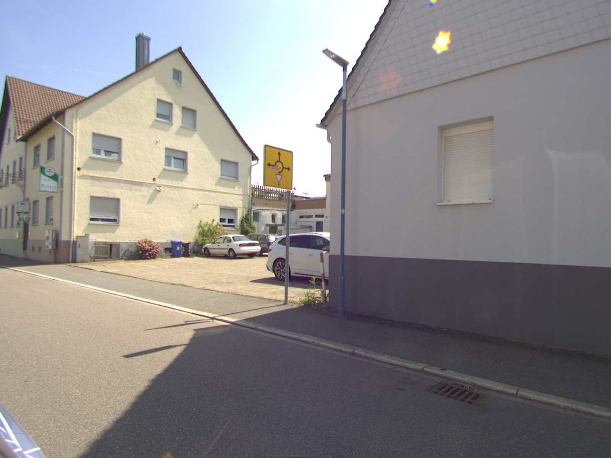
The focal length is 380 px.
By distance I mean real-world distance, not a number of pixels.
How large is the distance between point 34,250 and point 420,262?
25927 millimetres

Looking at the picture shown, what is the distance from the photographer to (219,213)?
27780mm

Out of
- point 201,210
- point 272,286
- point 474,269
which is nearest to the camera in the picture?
point 474,269

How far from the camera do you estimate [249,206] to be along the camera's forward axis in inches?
1172

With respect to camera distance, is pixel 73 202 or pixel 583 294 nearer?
pixel 583 294

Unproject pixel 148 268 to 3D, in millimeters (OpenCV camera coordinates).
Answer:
(-7512, 1821, 18213)

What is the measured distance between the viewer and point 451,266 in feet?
20.0

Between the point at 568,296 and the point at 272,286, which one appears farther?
the point at 272,286

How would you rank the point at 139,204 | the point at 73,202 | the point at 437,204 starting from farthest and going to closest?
the point at 139,204
the point at 73,202
the point at 437,204

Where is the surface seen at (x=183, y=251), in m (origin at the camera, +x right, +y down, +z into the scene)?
(-7.97, 1.41, 24.92)

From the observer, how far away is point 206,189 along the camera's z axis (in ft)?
88.7

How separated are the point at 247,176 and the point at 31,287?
1960 cm

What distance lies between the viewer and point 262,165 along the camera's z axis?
749 centimetres

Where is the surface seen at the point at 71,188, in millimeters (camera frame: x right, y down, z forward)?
(-12773, -2139, 20710)

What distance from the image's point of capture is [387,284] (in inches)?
272

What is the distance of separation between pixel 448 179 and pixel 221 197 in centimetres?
2320

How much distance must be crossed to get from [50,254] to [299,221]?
1814 cm

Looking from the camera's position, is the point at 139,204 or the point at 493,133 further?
the point at 139,204

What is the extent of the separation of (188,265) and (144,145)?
30.5 feet

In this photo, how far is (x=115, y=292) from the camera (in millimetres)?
10741

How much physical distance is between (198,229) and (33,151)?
11925 mm

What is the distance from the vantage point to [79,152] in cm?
2105

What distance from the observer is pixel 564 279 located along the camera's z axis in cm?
507
